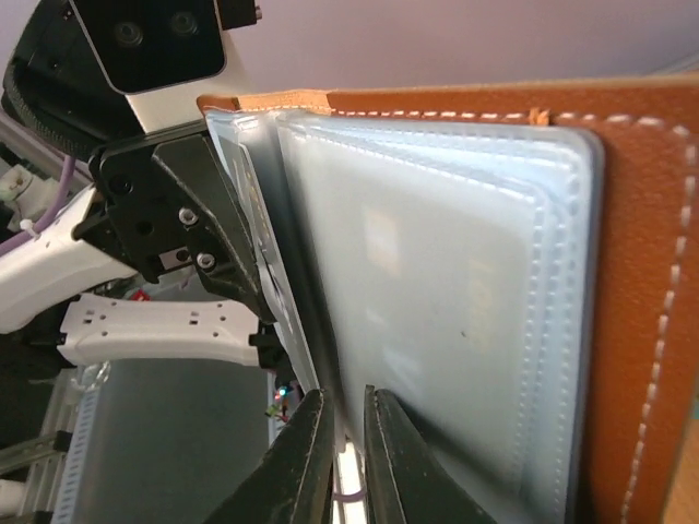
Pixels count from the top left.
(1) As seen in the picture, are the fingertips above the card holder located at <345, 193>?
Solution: No.
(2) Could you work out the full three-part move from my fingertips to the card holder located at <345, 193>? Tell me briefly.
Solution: 1 mm left, 45 mm up and 17 mm forward.
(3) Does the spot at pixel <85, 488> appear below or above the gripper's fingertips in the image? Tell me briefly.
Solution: In the image, the spot at pixel <85, 488> is below the gripper's fingertips.
